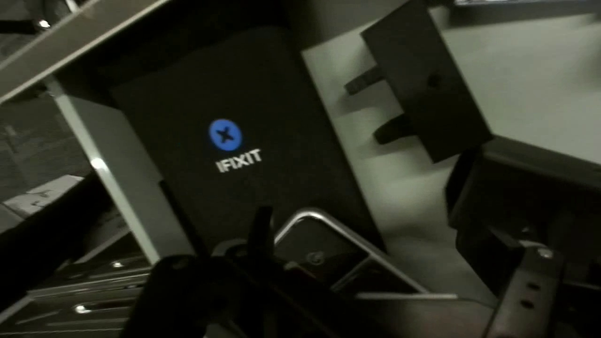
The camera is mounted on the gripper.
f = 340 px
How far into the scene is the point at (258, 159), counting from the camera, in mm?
Somewhere near 217 millimetres.
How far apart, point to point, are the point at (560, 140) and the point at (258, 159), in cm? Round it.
The distance is about 17 centimetres.
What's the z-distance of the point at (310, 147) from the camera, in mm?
Its depth is about 209 millimetres.
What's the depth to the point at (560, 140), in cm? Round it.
About 19 centimetres from the camera.
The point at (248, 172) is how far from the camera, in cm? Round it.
Estimated at 22 centimetres.
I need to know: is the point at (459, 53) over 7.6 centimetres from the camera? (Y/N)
Y
